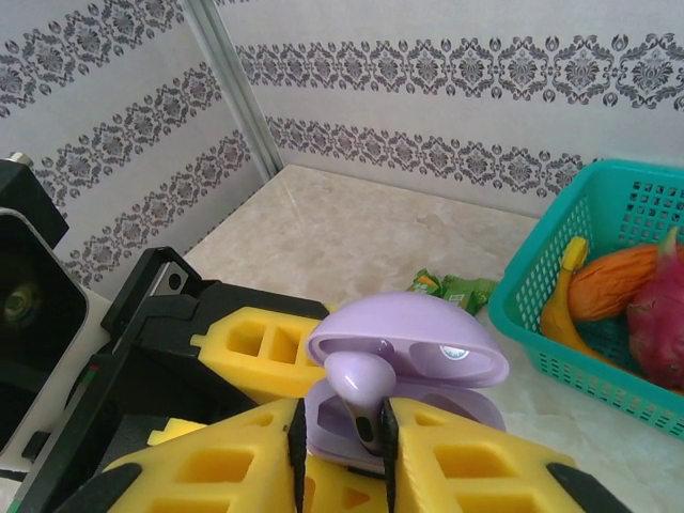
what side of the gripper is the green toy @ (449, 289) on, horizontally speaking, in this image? Right
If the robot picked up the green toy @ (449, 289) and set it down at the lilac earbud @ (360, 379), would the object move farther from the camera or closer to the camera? Closer
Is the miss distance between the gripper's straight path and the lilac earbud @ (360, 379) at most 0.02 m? Yes
